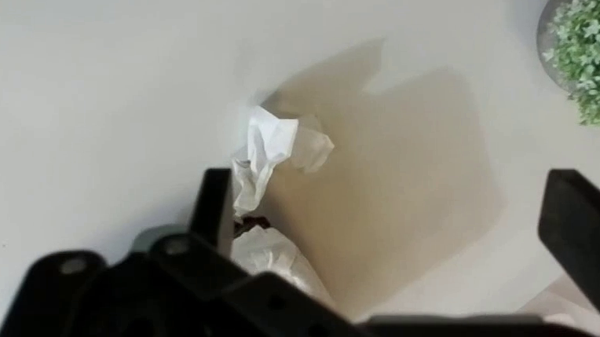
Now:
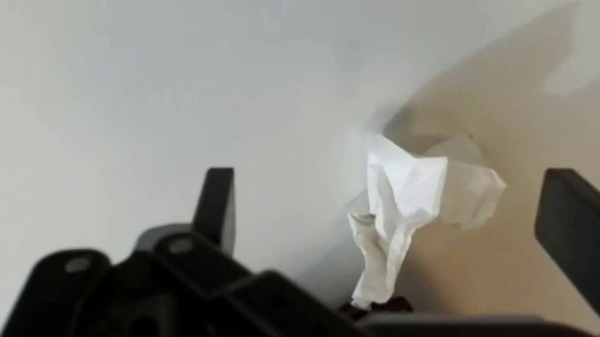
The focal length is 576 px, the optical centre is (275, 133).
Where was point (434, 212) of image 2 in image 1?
[288, 155]
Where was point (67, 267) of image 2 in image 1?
on the gripper
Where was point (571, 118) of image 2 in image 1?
[377, 110]
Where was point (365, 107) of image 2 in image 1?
[250, 89]
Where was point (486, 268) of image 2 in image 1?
[320, 206]
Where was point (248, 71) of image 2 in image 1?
[174, 56]
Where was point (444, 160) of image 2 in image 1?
[296, 122]
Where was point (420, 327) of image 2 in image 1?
on the gripper
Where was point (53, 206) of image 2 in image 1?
[21, 138]
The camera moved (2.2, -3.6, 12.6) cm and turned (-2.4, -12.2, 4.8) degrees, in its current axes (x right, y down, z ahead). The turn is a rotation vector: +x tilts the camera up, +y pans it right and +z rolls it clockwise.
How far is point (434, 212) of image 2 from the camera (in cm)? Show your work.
Same point in image 1: (288, 155)
Lens distortion: small
Corrected for the turn = (288, 155) rotated by (2.4, 12.2, -4.8) degrees = (414, 125)
Disparity in y = 125 - 212 = -87 px
Pixels from centre = 125 - 133 = -8 px
Depth = (focal length × move down - pixels from centre × move ahead) / disparity = (576 × (-3.6) - (-8) × 12.6) / (-87) = (-2073.6 - (-100.8)) / (-87) = -1972.8 / (-87) = 22.7 cm
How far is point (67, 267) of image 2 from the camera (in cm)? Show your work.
Same point in image 1: it moves with the camera, so can't triangulate
Depth by eye ≈ 10.7 cm
